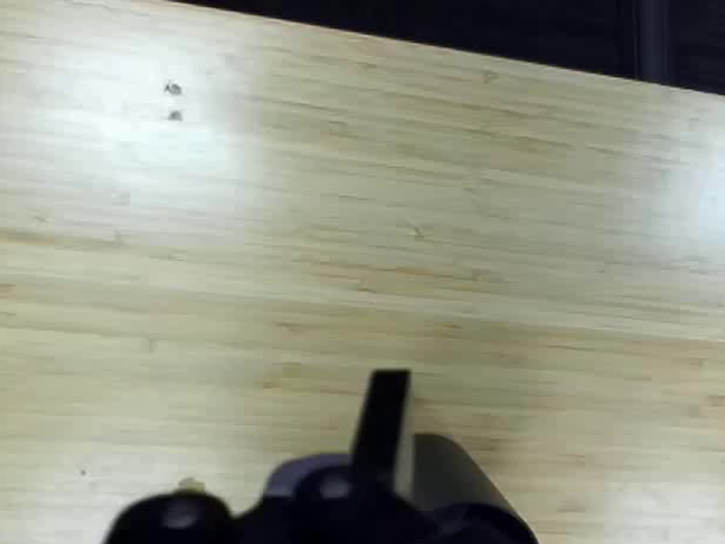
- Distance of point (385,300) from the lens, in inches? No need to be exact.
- It's about 20 inches away.
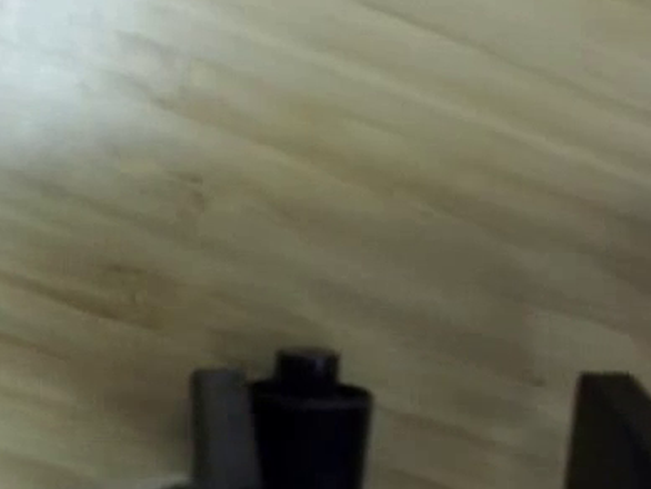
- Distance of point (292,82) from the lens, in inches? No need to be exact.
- It's about 7 inches away.
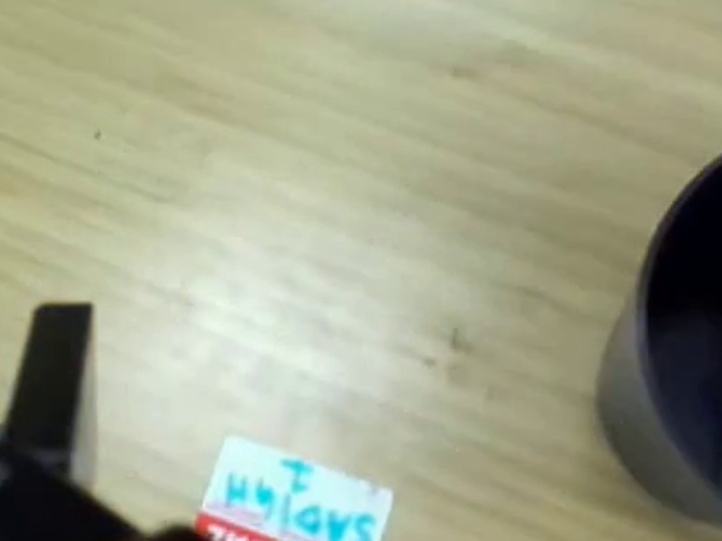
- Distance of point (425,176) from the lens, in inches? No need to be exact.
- It's about 15 inches away.
